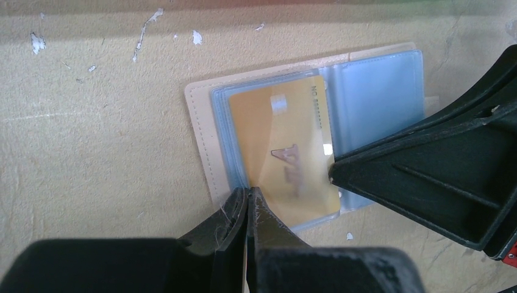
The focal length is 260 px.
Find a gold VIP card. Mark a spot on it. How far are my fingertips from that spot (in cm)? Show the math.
Where the fingertips would meet: pixel (248, 193), depth ≈ 14.8 cm
Gold VIP card: pixel (278, 112), depth ≈ 14.9 cm
Ahead = object depth - fingertip depth = 14.9 - 14.8 = 0.1 cm
Right of the fingertips ≈ 1.7 cm
Down from the fingertips ≈ -4.6 cm
Distance = √(ahead² + right² + down²) = √(0.1² + 1.7² + (-4.6)²) = 4.9 cm
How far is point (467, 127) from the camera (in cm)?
12.0
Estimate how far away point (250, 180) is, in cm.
15.2
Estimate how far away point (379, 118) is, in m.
0.172
